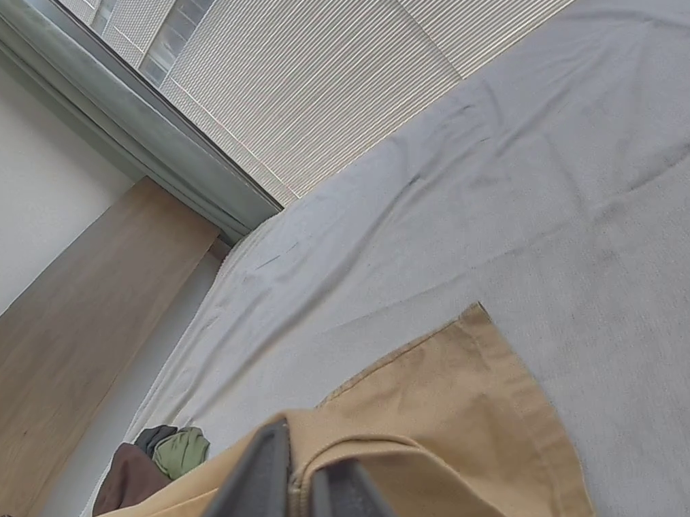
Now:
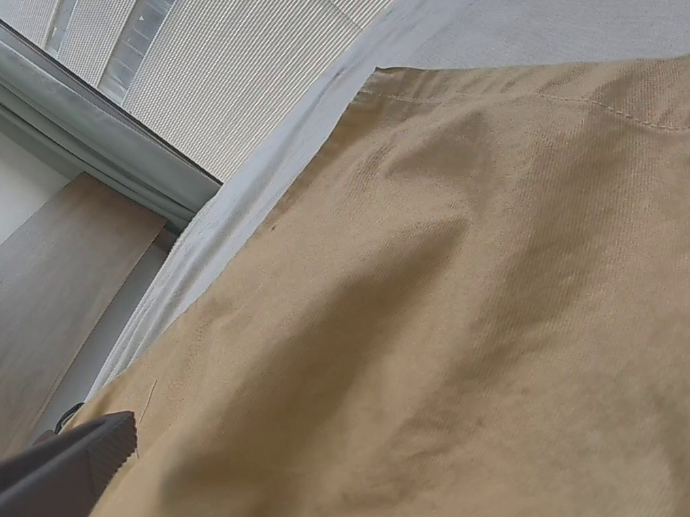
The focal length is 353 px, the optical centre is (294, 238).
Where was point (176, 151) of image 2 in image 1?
[238, 169]
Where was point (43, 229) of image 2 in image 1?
[109, 232]
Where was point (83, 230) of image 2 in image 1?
[145, 235]
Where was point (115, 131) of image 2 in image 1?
[183, 146]
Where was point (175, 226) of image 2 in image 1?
[228, 237]
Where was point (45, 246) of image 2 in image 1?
[110, 249]
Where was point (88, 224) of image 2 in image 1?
[149, 230]
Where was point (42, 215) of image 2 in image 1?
[108, 218]
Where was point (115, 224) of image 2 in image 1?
[174, 231]
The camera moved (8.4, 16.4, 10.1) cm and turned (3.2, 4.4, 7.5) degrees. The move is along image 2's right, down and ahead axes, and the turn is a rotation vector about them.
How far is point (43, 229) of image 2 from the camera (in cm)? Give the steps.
In image 1: (109, 232)
Lens distortion: too large to triangulate
Depth ≈ 100.7 cm
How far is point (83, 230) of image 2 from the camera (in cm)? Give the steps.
In image 1: (145, 235)
Lens distortion: too large to triangulate
Depth ≈ 109.8 cm
